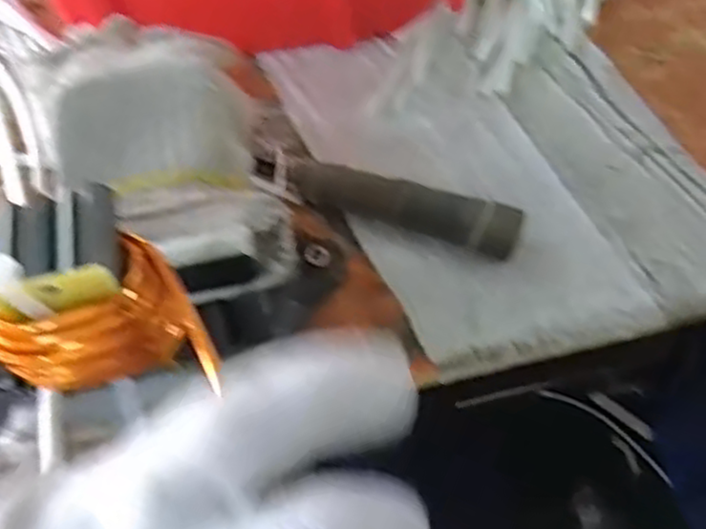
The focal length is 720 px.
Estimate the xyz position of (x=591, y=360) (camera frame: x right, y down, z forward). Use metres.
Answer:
(0.394, 0.158, 1.178)

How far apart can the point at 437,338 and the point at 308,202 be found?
0.108 m

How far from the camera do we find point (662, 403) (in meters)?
1.137

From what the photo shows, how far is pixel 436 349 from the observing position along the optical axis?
0.373 metres

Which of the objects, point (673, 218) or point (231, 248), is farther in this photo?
point (673, 218)

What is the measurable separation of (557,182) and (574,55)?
4.04 inches

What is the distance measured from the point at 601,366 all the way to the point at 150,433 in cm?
112.8

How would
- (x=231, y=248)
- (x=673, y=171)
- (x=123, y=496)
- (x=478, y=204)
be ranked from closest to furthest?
(x=123, y=496), (x=231, y=248), (x=478, y=204), (x=673, y=171)

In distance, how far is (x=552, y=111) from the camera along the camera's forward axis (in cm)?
44.0

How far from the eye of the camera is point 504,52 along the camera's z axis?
18.04 inches

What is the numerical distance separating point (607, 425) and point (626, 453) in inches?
2.13

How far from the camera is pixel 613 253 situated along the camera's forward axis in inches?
15.51

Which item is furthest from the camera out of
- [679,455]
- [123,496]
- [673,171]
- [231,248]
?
[679,455]

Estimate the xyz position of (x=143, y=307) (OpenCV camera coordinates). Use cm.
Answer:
(-5.7, 1.2, 20.1)

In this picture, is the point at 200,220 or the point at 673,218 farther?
the point at 673,218

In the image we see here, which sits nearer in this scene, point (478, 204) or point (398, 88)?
point (478, 204)

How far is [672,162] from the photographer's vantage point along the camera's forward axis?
0.422 metres

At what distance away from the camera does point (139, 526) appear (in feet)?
0.473

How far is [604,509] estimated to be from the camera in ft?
3.668

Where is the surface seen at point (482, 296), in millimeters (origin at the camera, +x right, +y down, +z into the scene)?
(70, 17, 387)

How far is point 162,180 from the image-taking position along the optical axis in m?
0.295

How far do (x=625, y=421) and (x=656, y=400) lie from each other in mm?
65

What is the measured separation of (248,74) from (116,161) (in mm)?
187
